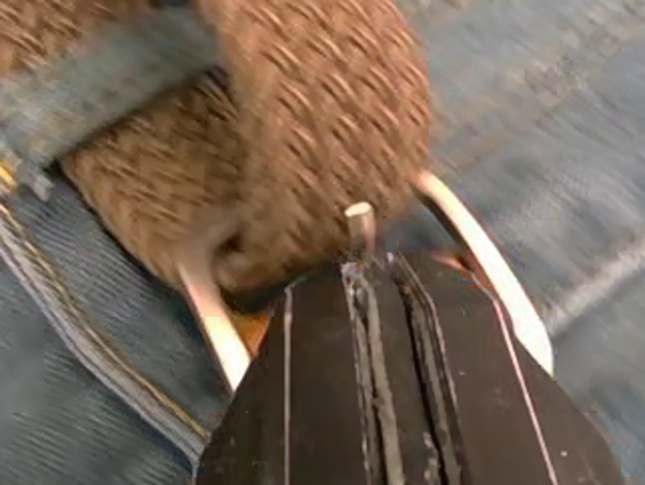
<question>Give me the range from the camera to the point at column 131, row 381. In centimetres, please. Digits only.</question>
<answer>11.0</answer>
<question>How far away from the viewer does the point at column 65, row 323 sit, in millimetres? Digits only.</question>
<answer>113</answer>
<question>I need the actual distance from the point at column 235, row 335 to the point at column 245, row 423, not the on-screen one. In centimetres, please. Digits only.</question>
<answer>3.4</answer>
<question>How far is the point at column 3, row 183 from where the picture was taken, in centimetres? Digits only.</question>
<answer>11.4</answer>
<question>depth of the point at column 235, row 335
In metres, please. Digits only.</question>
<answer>0.099</answer>
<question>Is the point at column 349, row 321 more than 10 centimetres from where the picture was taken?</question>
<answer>nope</answer>
